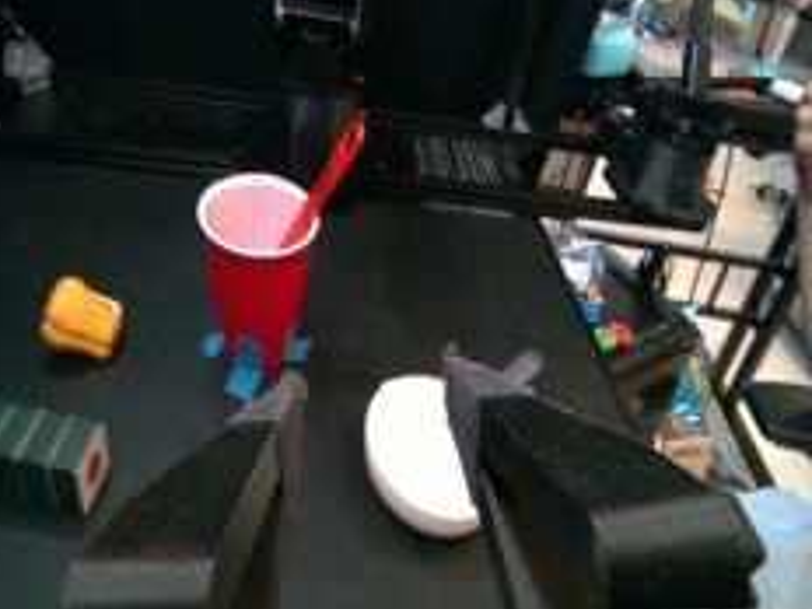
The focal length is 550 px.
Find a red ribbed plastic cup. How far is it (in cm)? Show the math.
Location: (260, 288)
Endpoints: (213, 280), (309, 261)
Size in the image = √((309 − 213)² + (280 − 261)²) = 98 px
Physical size ≈ 7.3 cm
Distance = focal length × physical size ÷ size in the image = 550 × 7.3 ÷ 98 = 41.0 cm
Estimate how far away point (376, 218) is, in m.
0.632
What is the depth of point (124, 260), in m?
0.529
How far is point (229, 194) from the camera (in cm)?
43.0
